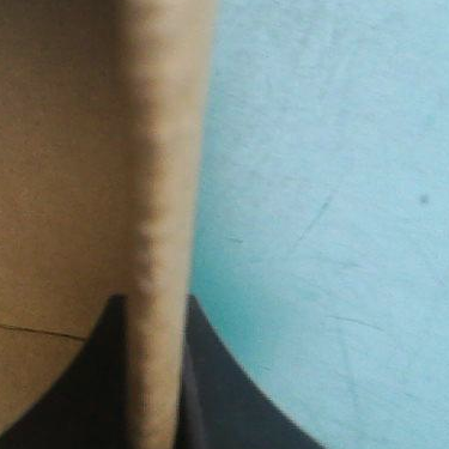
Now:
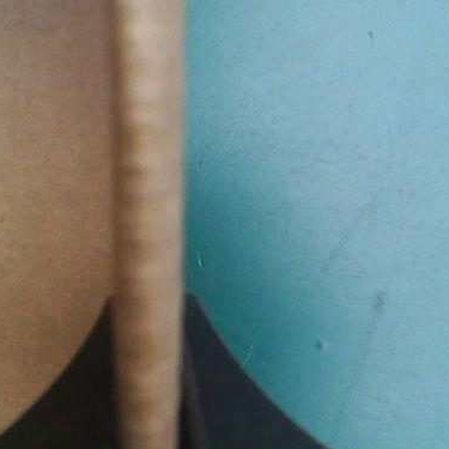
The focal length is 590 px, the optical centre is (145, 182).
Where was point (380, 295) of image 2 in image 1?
out of view
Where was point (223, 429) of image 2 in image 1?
on the gripper
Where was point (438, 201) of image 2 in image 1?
out of view
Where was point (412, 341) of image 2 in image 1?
out of view
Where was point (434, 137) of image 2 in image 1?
out of view
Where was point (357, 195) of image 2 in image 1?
out of view
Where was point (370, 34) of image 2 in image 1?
out of view
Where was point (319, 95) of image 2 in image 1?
out of view
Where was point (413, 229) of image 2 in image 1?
out of view
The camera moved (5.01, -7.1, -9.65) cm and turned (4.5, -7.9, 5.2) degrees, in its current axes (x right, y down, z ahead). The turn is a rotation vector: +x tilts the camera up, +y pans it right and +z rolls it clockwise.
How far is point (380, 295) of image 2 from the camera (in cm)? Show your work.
Same point in image 1: out of view, so can't triangulate
Depth by eye ~ 30.8 cm
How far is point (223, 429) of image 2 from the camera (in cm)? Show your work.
Same point in image 1: it moves with the camera, so can't triangulate
Depth by eye ~ 7.4 cm
